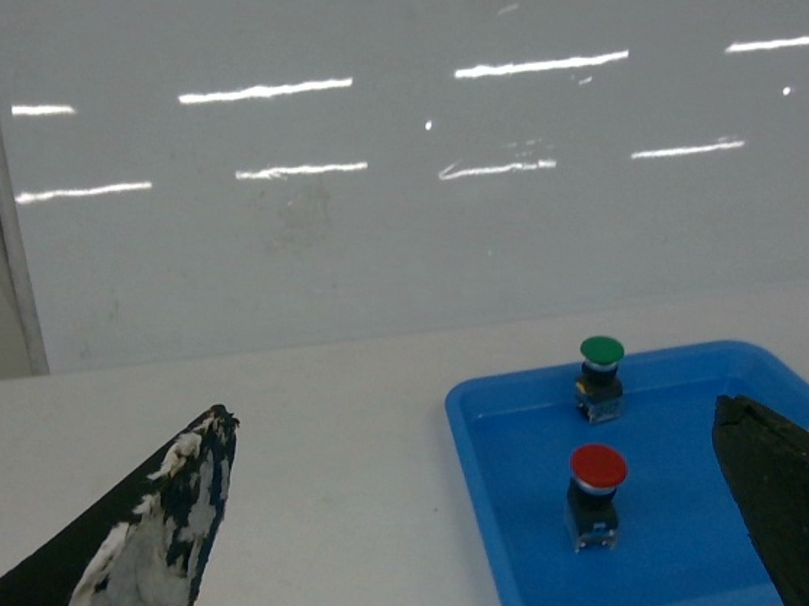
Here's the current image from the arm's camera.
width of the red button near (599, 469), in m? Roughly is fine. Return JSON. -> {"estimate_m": 0.04}
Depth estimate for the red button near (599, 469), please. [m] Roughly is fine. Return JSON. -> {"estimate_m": 0.39}
